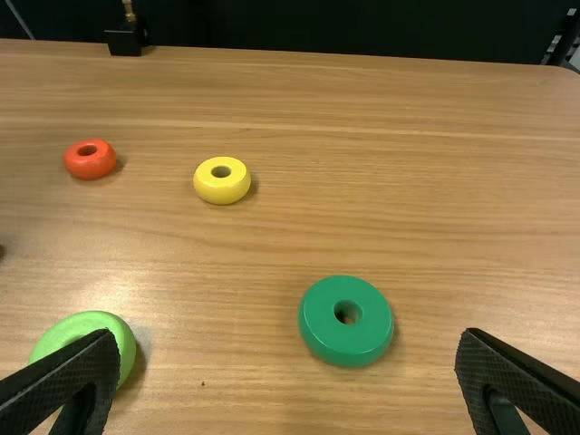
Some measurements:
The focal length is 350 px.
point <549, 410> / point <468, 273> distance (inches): 8.5
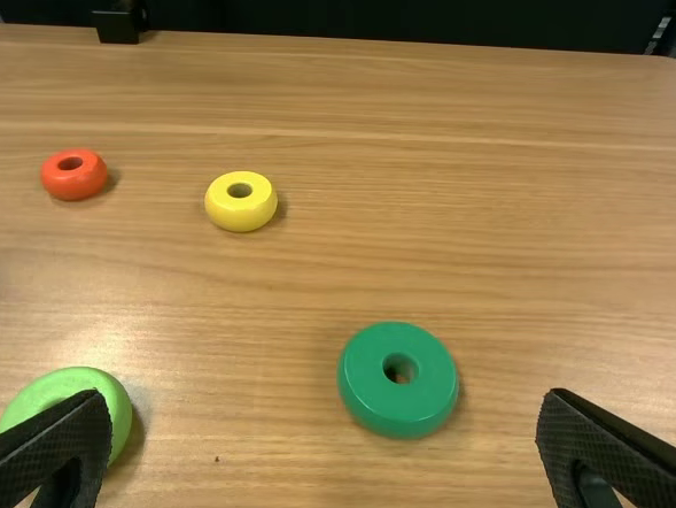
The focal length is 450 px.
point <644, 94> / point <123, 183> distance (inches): 20.9
